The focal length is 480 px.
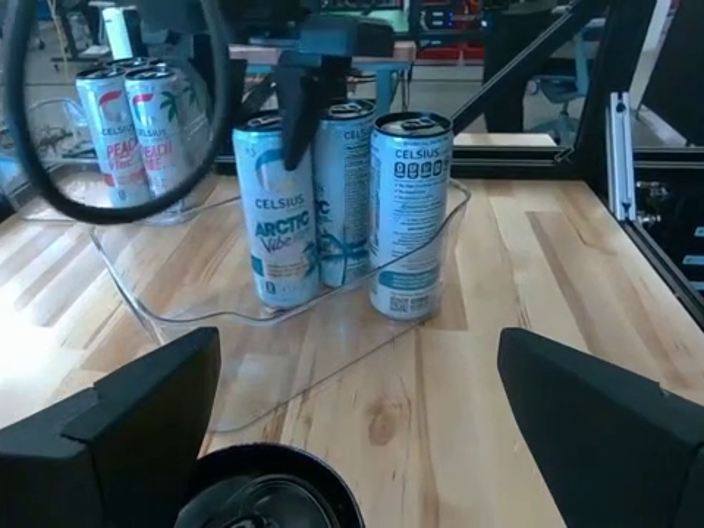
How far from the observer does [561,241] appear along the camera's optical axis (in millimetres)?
517

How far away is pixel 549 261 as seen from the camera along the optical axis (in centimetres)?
48.2

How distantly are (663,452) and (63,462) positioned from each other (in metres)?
0.075

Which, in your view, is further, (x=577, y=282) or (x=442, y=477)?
(x=577, y=282)

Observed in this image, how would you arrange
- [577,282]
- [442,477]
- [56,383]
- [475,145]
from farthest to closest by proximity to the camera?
1. [475,145]
2. [577,282]
3. [56,383]
4. [442,477]

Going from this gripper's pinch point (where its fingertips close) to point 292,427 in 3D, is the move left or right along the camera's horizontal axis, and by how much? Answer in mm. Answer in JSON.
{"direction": "left", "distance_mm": 44}

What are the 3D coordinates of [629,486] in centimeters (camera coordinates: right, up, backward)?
(4.0, -3.2, -7.1)

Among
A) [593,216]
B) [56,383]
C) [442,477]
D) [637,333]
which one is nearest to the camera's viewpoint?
[442,477]

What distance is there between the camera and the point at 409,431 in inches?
12.32

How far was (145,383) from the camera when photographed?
0.073 metres

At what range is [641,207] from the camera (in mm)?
657

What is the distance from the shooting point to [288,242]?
1.245 ft

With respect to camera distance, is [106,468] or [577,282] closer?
[106,468]

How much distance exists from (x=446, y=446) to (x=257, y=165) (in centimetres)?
23.0

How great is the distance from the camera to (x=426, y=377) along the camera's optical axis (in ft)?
1.157

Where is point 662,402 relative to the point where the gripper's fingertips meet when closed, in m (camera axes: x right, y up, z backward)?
(0.043, 0.000, 0.037)

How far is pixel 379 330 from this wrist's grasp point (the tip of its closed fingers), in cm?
29.0

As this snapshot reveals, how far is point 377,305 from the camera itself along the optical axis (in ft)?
1.324

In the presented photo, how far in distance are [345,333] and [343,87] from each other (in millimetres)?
191

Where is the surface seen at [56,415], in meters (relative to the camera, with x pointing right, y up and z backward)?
(-0.040, -0.021, -0.062)

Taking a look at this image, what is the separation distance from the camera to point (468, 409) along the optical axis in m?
0.328

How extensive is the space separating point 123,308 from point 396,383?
25.7 centimetres

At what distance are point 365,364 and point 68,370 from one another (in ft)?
0.764

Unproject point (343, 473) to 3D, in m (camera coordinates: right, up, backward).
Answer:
(-0.005, -0.127, -0.287)

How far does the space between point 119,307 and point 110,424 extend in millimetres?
407

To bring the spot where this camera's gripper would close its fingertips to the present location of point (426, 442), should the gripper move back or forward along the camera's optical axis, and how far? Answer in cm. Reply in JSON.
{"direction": "forward", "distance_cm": 19.7}

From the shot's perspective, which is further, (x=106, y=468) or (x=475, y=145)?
(x=475, y=145)
